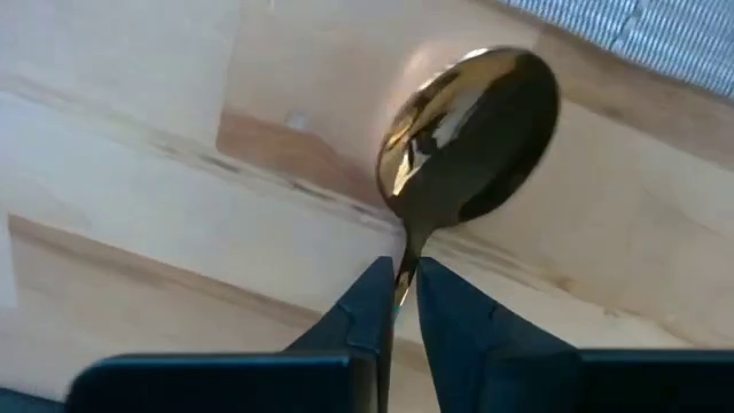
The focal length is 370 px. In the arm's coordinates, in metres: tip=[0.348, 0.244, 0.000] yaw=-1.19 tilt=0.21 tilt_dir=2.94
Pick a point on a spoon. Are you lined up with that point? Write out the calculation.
Spoon: pixel (466, 145)
Going straight down, the gripper lands at: (408, 256)
Gap right in the picture ≈ 0.012 m
Gap up in the picture ≈ 0.040 m
Picture right, in the arm's axes = (cos(yaw), sin(yaw)) = (cos(-1.19), sin(-1.19)) = (0.372, -0.928)
Picture up, in the arm's axes = (-sin(yaw), cos(yaw)) = (0.928, 0.372)
Move = gap right × picture right + gap up × picture up = 0.012 × (0.372, -0.928) + 0.040 × (0.928, 0.372) = (0.042, 0.004) m
Target = tip + move = (0.348, 0.244) + (0.042, 0.004) = (0.390, 0.248) m
Distance to move = √(0.042² + 0.004²) = 0.042 m
Lined up (within 0.02 m)? 0.042 ≥ 0.02, so no
